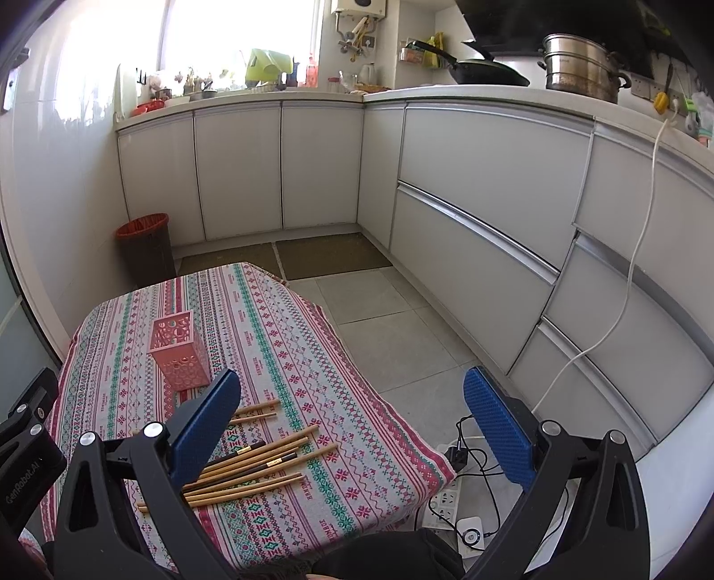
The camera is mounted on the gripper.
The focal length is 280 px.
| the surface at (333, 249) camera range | 53 in |
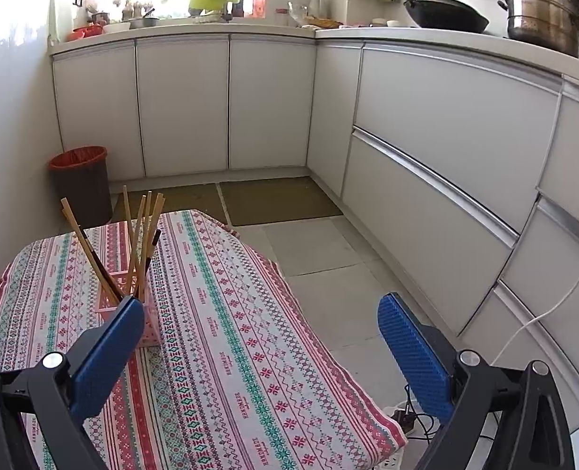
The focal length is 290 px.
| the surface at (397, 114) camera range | 30 in |
